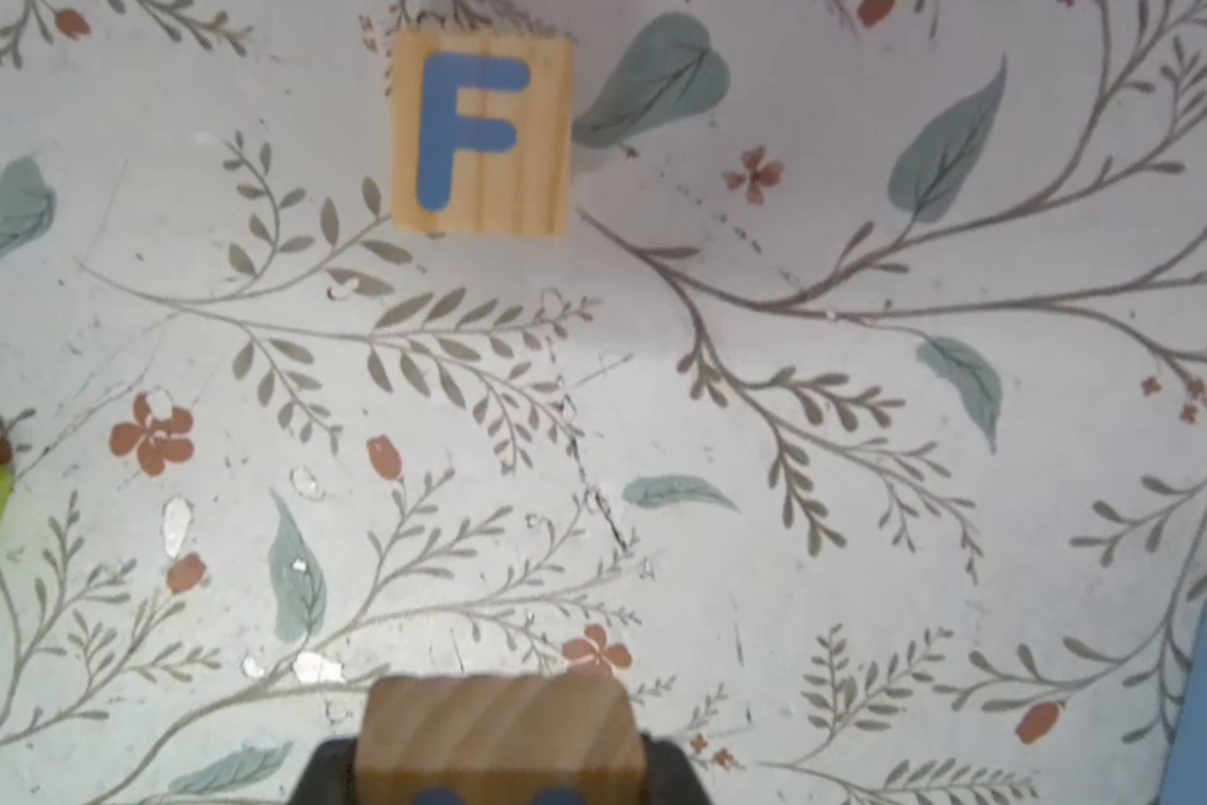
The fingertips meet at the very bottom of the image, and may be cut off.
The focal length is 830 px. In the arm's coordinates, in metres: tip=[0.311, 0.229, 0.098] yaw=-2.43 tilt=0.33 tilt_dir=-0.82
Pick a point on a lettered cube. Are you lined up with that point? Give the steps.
Lettered cube: pixel (498, 767)
Where the gripper would land: (492, 793)
Gap right in the picture ≈ 0.000 m
Gap up in the picture ≈ 0.009 m
Picture right, in the arm's axes = (cos(yaw), sin(yaw)) = (cos(-2.43), sin(-2.43)) = (-0.757, -0.653)
Picture up, in the arm's axes = (-sin(yaw), cos(yaw)) = (0.653, -0.757)
Move = gap right · picture right + gap up · picture up = 0.000 · (-0.757, -0.653) + 0.009 · (0.653, -0.757) = (0.006, -0.007) m
Goal = tip + move = (0.311, 0.229) + (0.006, -0.007) = (0.317, 0.222) m
Length of the move = √(0.006² + (-0.007)²) = 0.009 m
Lined up (within 0.02 m)? 0.009 < 0.02, so yes
